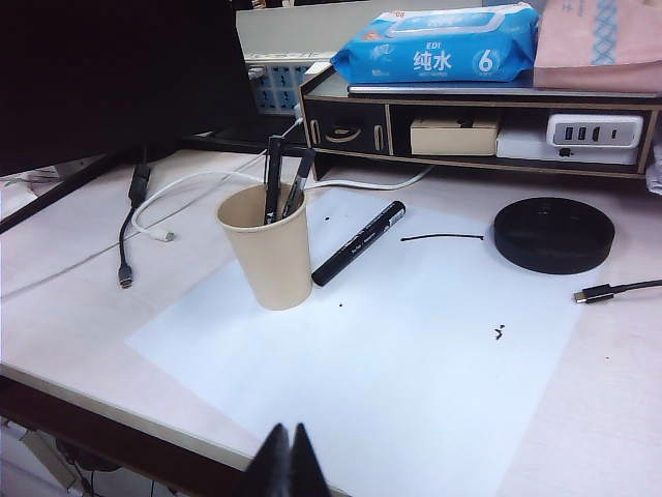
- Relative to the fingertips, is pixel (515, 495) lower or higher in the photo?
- Pixel (515, 495) is lower in the photo.
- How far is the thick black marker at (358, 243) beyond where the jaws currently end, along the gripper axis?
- The forward distance from the fingertips along the gripper's pointing direction to the thick black marker at (358, 243) is 13.0 in.
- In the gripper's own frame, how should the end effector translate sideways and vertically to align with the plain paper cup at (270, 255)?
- The in-plane displacement from the gripper axis to the plain paper cup at (270, 255) amounts to 1.9 in to the left and 4.6 in down.
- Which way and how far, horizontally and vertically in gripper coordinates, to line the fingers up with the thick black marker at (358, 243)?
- To line the gripper up with the thick black marker at (358, 243) in its own frame, it should move 0.9 in to the right and 6.1 in down.
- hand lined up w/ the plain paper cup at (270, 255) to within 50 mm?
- no
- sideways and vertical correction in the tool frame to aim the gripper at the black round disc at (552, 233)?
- The sideways and vertical offset from the gripper's axis to the black round disc at (552, 233) is 8.0 in to the right and 5.4 in down.
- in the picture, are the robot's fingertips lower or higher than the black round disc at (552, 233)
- The robot's fingertips are lower in the picture.
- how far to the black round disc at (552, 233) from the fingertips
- The distance from the fingertips to the black round disc at (552, 233) is 15.9 in.
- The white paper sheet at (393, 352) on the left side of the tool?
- no
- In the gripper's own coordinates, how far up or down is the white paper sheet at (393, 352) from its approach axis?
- For the arm to point straight at the white paper sheet at (393, 352), its up/down shift in gripper coordinates is 6.7 in down.
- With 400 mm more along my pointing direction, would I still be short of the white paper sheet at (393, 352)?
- no
